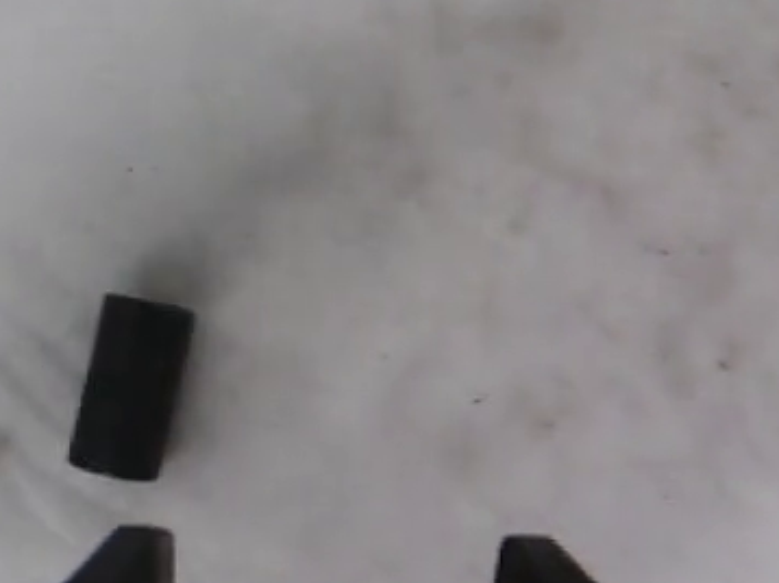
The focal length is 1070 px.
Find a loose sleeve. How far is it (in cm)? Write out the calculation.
Position in the image: (131, 388)
Endpoints: (111, 477), (152, 303)
Span in the image = sqrt((152 - 111)**2 + (477 - 303)**2) = 179 px
Real span ~ 3.3 cm
Distance = focal length * real span / span in the image = 1070 * 3.3 / 179 = 19.7 cm
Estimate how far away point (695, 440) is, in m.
0.21
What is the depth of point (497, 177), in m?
0.21
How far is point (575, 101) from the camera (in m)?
0.21
